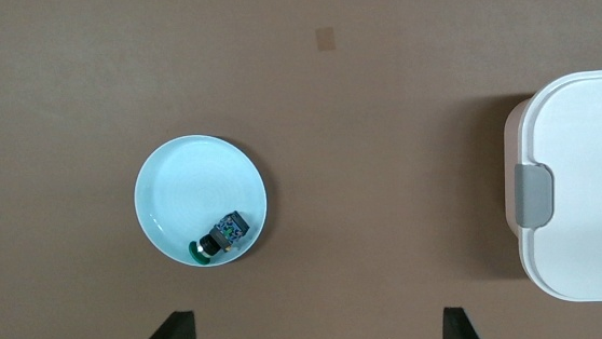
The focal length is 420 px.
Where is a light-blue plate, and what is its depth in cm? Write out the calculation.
Location: (197, 179)
Edge pixels: (135, 200), (265, 200)
Span in the image = 265 - 135 = 130 px
Actual span ~ 18.3 cm
Depth = focal length * actual span / span in the image = 420 * 18.3 / 130 = 59.1 cm
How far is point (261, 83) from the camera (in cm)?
56.4
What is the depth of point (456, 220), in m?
0.577
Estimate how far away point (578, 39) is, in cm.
53.7
